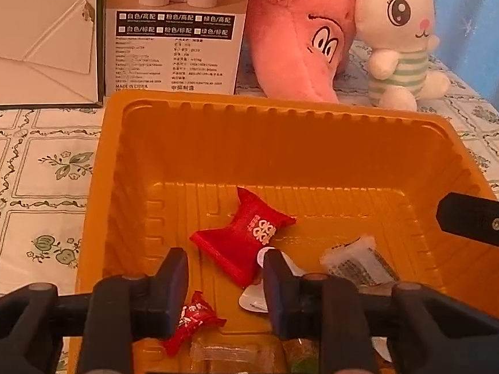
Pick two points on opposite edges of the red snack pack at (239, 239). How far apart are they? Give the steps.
Real size ≈ 5.2 cm
Edge pixels: (217, 263), (271, 207)
Size in the image = √((271 - 217)² + (263 - 207)²) = 78 px
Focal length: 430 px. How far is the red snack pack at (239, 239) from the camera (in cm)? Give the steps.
Depth = focal length · real size / size in the image = 430 · 5.2 / 78 = 28.7 cm
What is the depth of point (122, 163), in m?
0.256
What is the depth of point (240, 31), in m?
0.403
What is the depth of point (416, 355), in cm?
7.0
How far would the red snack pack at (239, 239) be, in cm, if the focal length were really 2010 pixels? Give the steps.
Depth = focal length · real size / size in the image = 2010 · 5.2 / 78 = 134.0 cm
